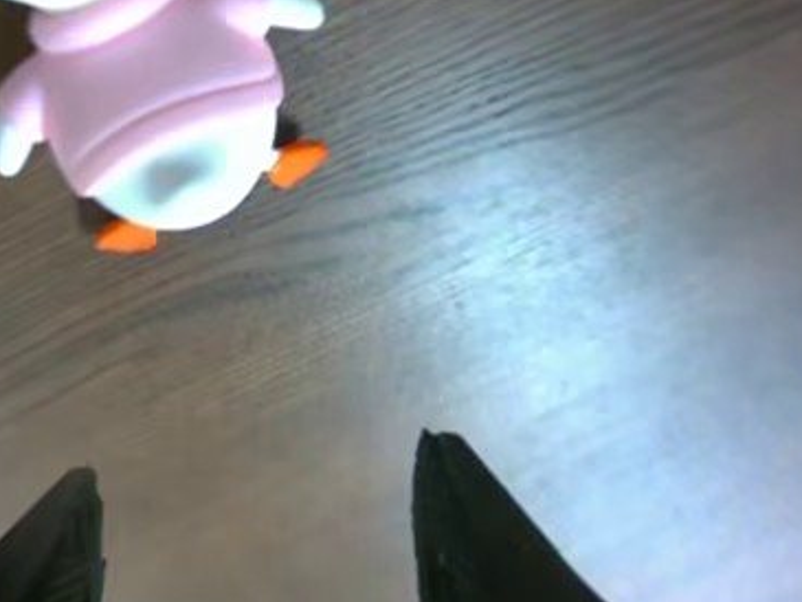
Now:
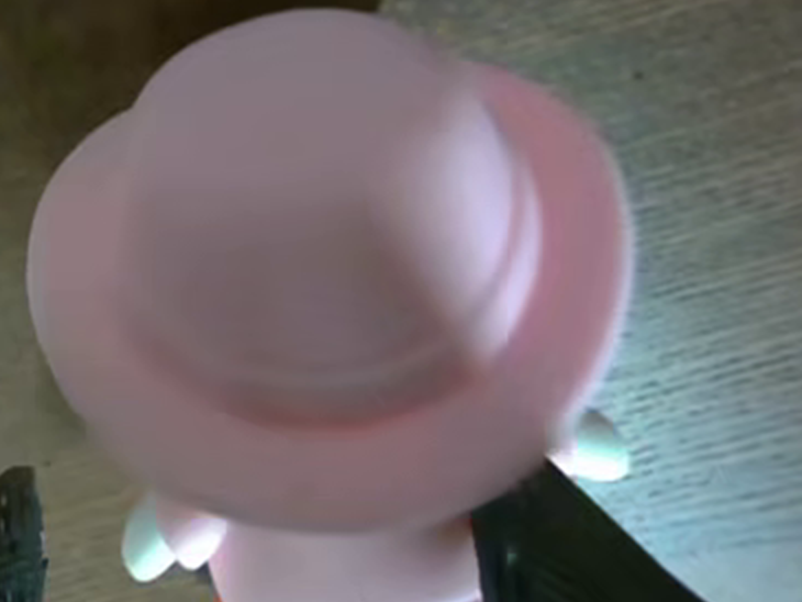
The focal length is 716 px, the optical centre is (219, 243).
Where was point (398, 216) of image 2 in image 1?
out of view
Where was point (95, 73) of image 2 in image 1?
out of view
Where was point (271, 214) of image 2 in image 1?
out of view
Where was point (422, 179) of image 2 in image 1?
out of view
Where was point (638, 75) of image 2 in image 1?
out of view
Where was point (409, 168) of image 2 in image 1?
out of view
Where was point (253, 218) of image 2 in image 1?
out of view
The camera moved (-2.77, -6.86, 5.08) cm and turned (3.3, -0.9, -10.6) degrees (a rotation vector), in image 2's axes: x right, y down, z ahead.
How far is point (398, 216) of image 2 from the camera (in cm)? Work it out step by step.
Same point in image 1: out of view, so can't triangulate
Depth ≈ 7.7 cm
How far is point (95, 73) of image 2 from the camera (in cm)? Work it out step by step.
Same point in image 1: out of view, so can't triangulate
Depth ≈ 10.6 cm
